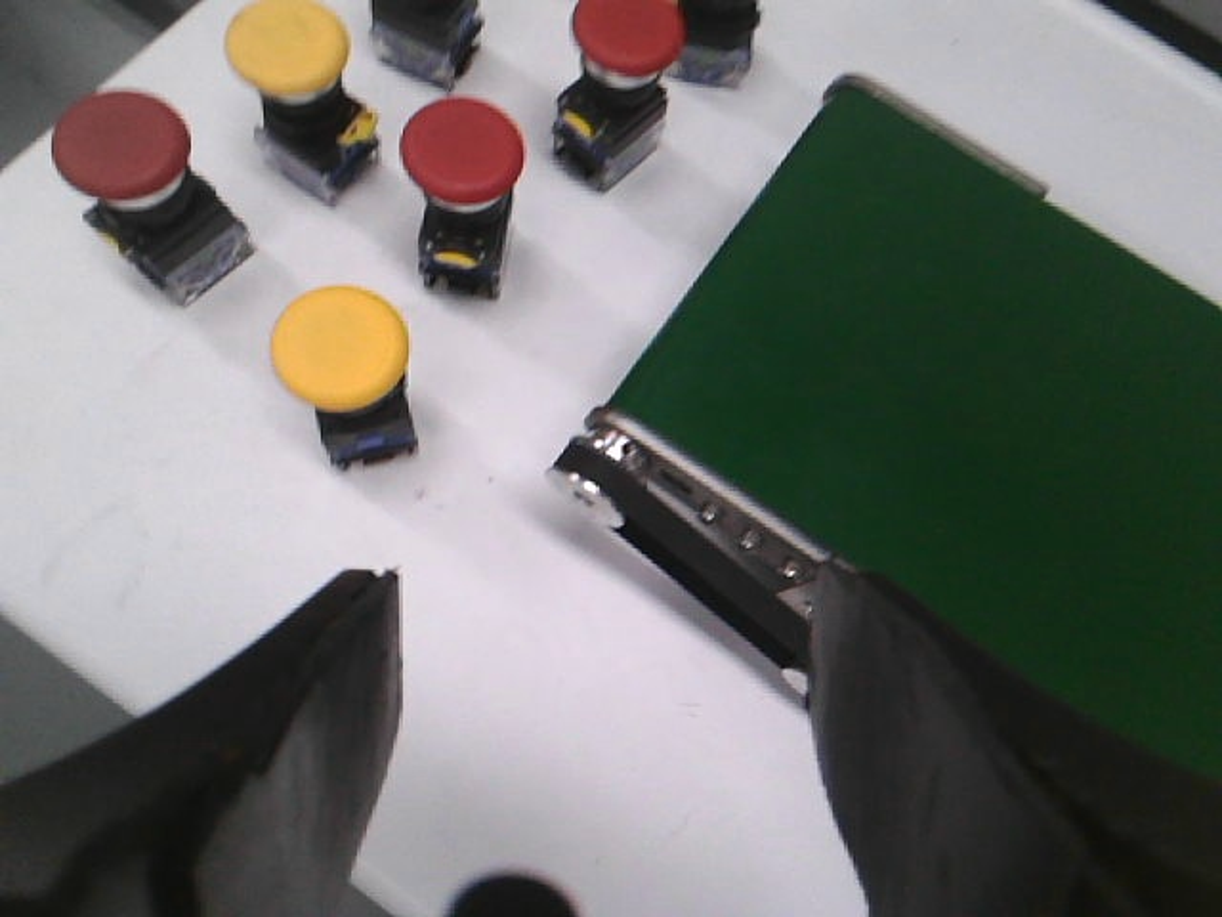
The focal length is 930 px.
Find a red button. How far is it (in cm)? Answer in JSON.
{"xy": [121, 144], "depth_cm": 27.7}
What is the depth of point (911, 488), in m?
0.28
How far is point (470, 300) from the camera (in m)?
0.35
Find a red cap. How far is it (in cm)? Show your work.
Pixel: (631, 37)
Edges: (577, 38), (684, 38)
Apparent size = 684 − 577 = 107 px
Physical size ≈ 3.6 cm
Distance = focal length × physical size / apparent size = 930 × 3.6 / 107 = 31.3 cm
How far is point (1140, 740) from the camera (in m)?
0.27
